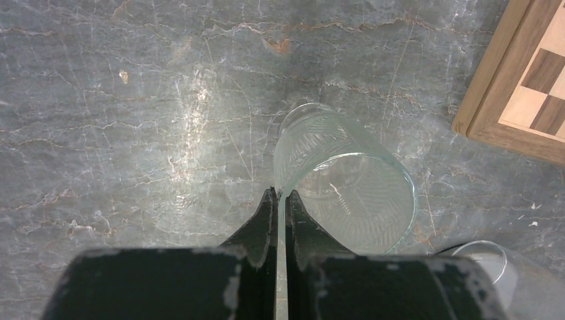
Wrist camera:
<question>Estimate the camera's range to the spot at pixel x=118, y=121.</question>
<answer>24 centimetres</answer>
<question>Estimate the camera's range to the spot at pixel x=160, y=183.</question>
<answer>26 centimetres</answer>
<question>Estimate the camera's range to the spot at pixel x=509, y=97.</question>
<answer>24 centimetres</answer>
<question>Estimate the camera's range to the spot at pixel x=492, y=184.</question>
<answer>30 centimetres</answer>
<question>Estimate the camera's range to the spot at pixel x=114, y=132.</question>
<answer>24 centimetres</answer>
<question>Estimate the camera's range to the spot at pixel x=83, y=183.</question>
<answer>25 centimetres</answer>
